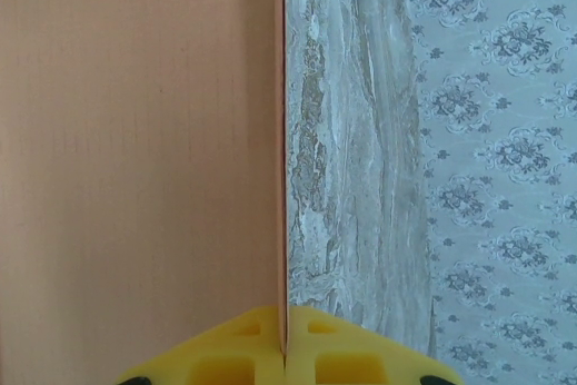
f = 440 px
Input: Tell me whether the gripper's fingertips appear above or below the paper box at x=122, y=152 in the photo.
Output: below
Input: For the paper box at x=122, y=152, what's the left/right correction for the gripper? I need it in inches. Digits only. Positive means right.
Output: -2.3
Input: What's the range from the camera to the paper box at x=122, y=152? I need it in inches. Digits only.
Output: 6.1
